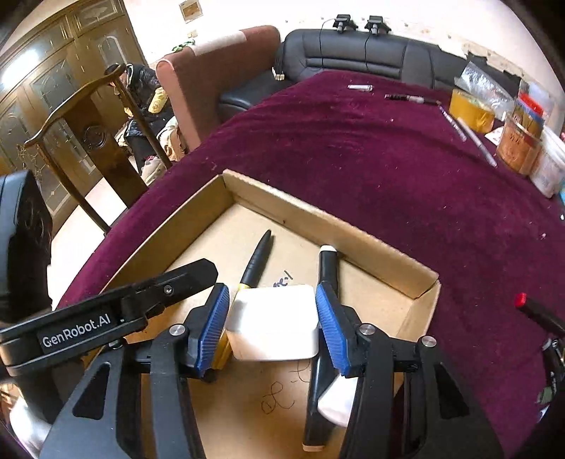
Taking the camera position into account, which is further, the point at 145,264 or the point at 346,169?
the point at 346,169

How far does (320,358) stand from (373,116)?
1.089 feet

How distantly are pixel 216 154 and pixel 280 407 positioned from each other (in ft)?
0.948

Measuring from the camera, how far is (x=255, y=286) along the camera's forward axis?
15.9 cm

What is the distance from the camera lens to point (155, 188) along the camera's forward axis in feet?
0.862

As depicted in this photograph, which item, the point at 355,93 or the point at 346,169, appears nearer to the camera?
the point at 346,169

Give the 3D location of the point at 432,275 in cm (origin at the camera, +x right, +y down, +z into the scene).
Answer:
(9.8, 2.7, 10.5)

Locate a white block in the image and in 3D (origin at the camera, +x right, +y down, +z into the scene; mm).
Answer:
[272, 323], at (0, 47, 105)

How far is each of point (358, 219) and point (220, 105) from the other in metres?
1.218

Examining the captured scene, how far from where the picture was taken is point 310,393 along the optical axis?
9.9 centimetres

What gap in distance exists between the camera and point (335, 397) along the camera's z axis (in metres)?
0.086

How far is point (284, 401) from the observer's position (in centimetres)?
10.9

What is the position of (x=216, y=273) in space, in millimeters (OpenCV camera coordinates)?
(-35, 27, 135)

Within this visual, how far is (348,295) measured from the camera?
0.144m

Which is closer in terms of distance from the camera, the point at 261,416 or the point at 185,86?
the point at 261,416

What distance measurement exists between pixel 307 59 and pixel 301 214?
141.4 cm

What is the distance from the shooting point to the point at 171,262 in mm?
186

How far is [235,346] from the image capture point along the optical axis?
108 millimetres
